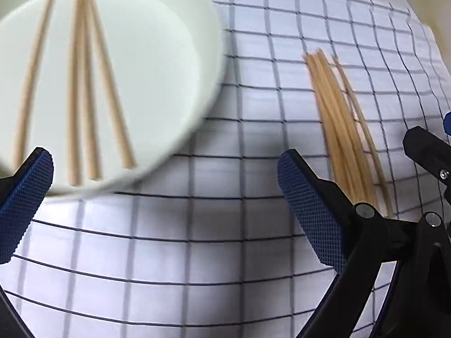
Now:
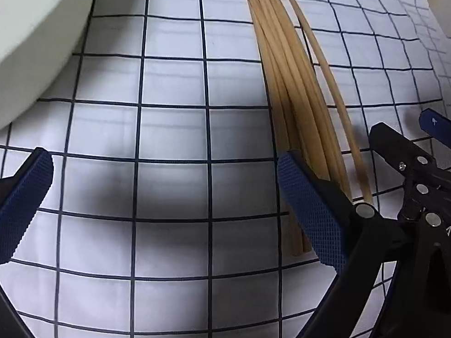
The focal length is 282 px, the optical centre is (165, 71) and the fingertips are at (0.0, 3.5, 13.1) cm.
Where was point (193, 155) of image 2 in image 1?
[269, 193]
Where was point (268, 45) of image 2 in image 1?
[325, 106]
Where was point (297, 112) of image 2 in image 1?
[345, 157]
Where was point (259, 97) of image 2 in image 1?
[320, 149]
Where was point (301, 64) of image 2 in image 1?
[347, 121]
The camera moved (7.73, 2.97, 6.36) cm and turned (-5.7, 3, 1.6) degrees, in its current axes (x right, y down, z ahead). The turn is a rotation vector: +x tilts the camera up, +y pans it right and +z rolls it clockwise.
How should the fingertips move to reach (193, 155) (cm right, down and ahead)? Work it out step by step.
In image 1: (269, 193)
Lens distortion: too large to triangulate
Depth ≈ 17.8 cm
Right of the camera ≈ 1.8 cm
Down from the camera ≈ 5.5 cm
Offset = (right, down, depth) − fingertips = (1.8, 5.5, 17.8) − (0.0, 3.5, 13.1) = (1.8, 2.0, 4.7) cm
Between the fingers? no
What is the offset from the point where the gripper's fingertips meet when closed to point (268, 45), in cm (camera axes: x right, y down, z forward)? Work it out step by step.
In image 1: (325, 106)
Lens distortion: too large to triangulate
Depth ≈ 22.2 cm
Right of the camera ≈ 8.5 cm
Down from the camera ≈ -2.2 cm
Offset = (right, down, depth) − fingertips = (8.5, -2.2, 22.2) − (0.0, 3.5, 13.1) = (8.5, -5.7, 9.1) cm
Between the fingers? no
